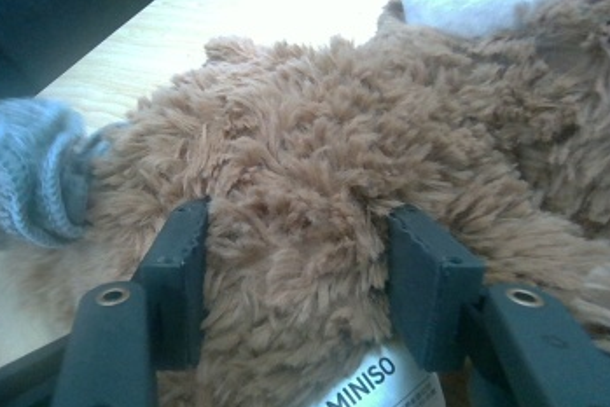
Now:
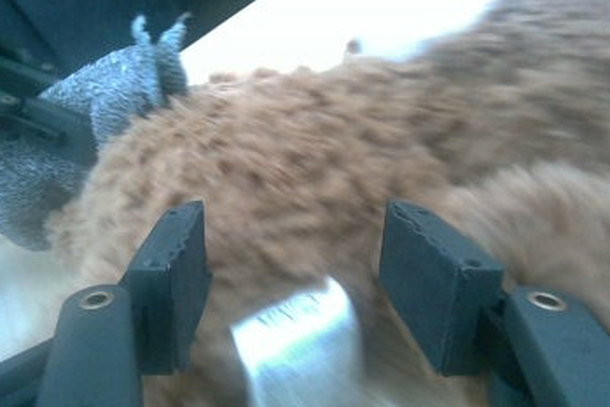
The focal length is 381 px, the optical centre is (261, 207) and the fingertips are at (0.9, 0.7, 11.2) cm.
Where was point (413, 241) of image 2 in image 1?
[400, 240]
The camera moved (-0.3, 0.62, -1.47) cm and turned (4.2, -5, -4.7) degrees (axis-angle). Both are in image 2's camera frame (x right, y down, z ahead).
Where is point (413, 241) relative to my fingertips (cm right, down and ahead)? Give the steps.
In image 1: (400, 240)
Lens distortion: small
With the camera's turn undone = (400, 240) rotated by (-4.2, 5, 4.7) degrees = (436, 283)
Shift in y = 283 − 241 = 42 px
Pixels from centre = 283 − 207 = 76 px
Depth = (focal length × move down − pixels from centre × move ahead) / shift = (381 × 0.62 − 76 × (-1.47)) / 42 = (236.22 − (-111.72)) / 42 = 347.94 / 42 = 8.3 cm
Right of the camera = (x − centre x) × depth / focal length = (413 − 261) × 8.3 / 381 = 3.3 cm
Down from the camera = (y − centre y) × depth / focal length = (241 − 207) × 8.3 / 381 = 0.7 cm
From the fingertips = (right, down, depth) − fingertips = (3.3, 0.7, 8.3) − (0.9, 0.7, 11.2) = (2.4, 0.0, -2.9) cm
Between the fingers? maybe
